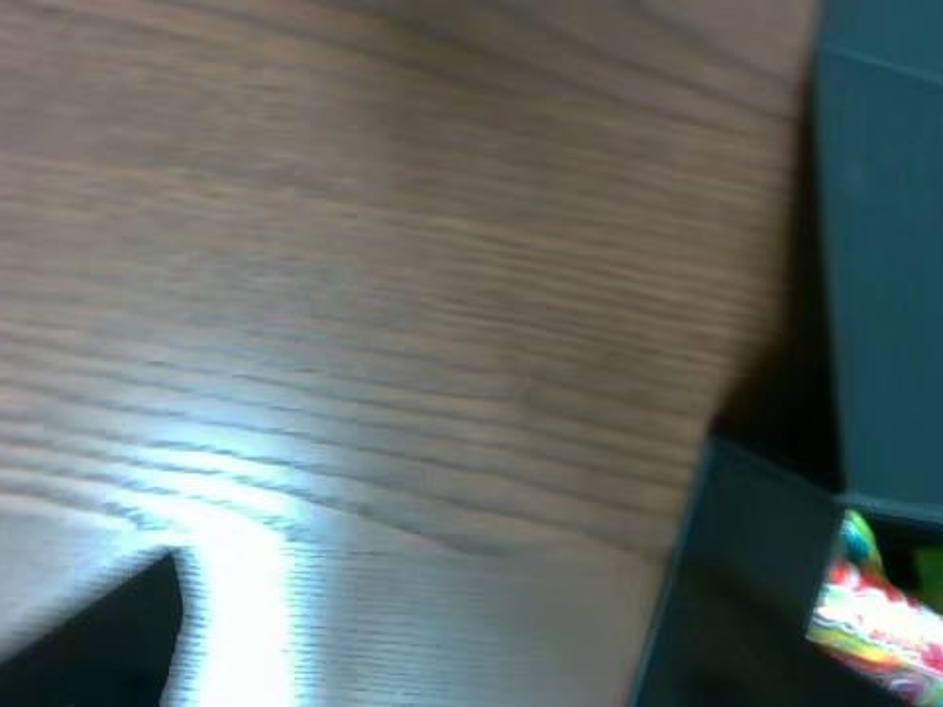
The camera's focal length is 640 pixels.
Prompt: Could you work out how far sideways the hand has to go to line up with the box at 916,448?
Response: Maybe 16.3 centimetres to the right.

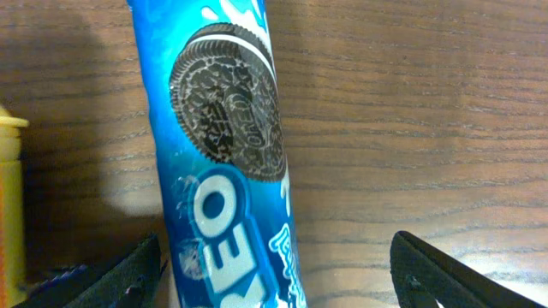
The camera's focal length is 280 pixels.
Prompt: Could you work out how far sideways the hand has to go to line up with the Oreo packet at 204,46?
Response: Maybe 1.8 centimetres to the left.

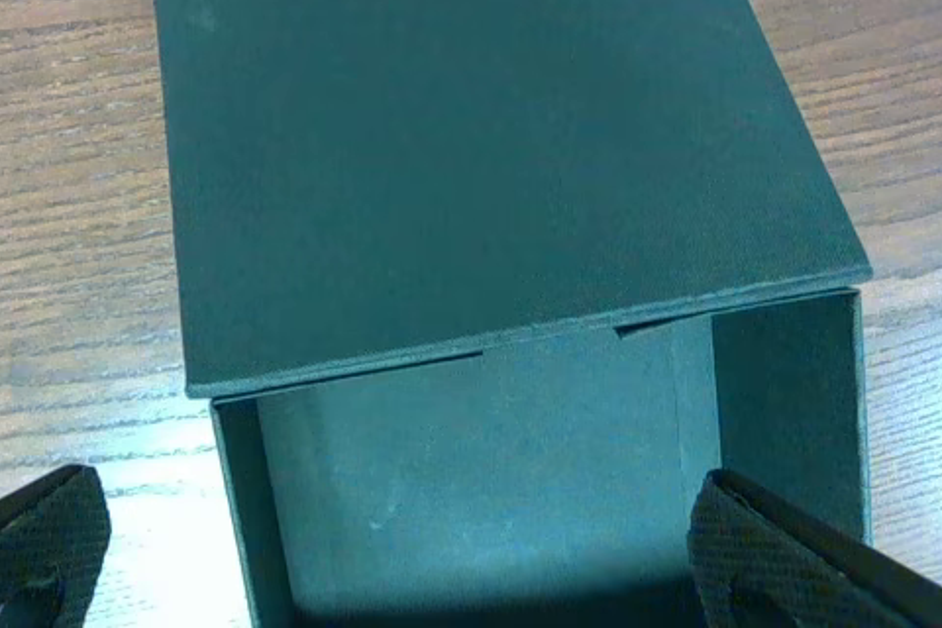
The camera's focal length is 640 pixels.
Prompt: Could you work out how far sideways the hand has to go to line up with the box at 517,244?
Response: Maybe 3.6 centimetres to the right.

